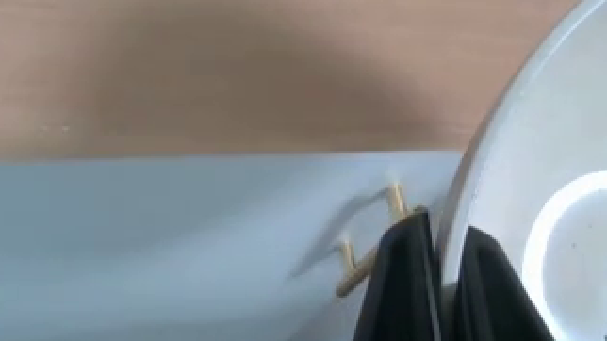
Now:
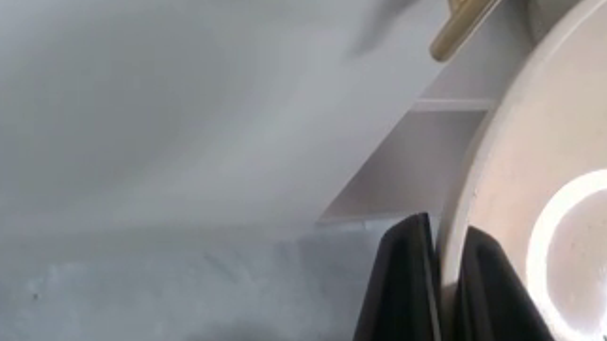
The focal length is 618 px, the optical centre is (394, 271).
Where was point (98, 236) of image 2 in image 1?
out of view
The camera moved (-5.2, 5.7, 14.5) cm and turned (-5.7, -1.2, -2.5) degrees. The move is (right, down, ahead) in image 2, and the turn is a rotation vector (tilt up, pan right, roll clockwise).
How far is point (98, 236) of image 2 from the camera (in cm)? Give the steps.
In image 1: out of view, so can't triangulate
Estimated depth ≈ 55.3 cm
